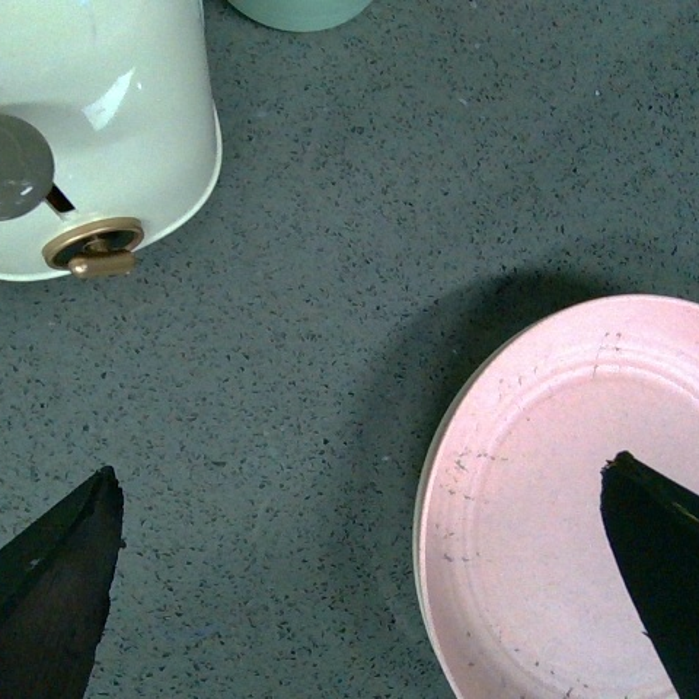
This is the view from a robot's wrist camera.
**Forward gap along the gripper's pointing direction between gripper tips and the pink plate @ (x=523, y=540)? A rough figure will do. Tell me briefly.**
5 in ahead.

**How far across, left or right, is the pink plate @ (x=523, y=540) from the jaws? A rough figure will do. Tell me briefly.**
Best guess: 4 in right.

